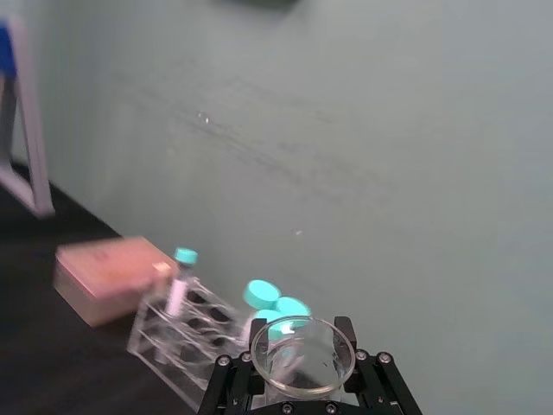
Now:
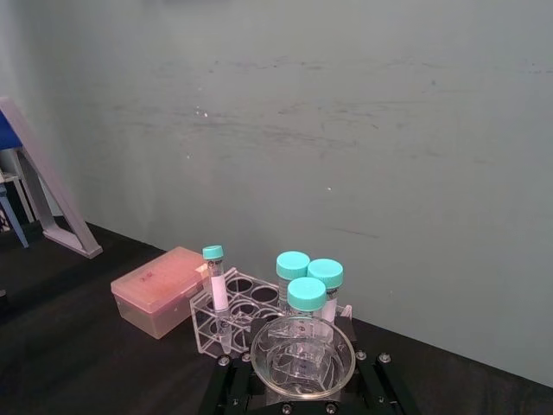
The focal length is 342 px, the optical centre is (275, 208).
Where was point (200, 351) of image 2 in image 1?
[132, 352]
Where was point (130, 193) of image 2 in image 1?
[97, 165]
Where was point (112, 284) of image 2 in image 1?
[61, 251]
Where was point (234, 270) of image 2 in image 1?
[196, 280]
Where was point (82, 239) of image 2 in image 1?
[37, 193]
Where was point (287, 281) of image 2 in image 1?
[253, 309]
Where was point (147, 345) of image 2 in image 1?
[75, 327]
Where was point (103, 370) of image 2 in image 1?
[16, 341]
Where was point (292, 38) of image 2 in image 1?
[316, 86]
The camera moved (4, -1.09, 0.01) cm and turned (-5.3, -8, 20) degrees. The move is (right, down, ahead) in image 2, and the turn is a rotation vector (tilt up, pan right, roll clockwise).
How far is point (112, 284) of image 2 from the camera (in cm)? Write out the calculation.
Match in image 1: (61, 251)
Lens distortion: small
Corrected for the turn = (61, 251) rotated by (5.3, 8, -20) degrees = (144, 275)
Shift in x = 144 - 112 = 32 px
Pixels from centre = 144 - 275 = -131 px
Depth = (focal length * move right - pixels from centre * move ahead) / shift = (342 * 4 - (-131) * 0.01) / 32 = (1368 - (-1.31)) / 32 = 1369.31 / 32 = 42.8 cm
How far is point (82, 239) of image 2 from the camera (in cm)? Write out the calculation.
Match in image 1: (37, 193)
Lens distortion: small
Corrected for the turn = (37, 193) rotated by (5.3, 8, -20) degrees = (105, 232)
Shift in x = 105 - 82 = 23 px
Pixels from centre = 105 - 275 = -170 px
Depth = (focal length * move right - pixels from centre * move ahead) / shift = (342 * 4 - (-170) * 0.01) / 23 = (1368 - (-1.7)) / 23 = 1369.7 / 23 = 59.6 cm
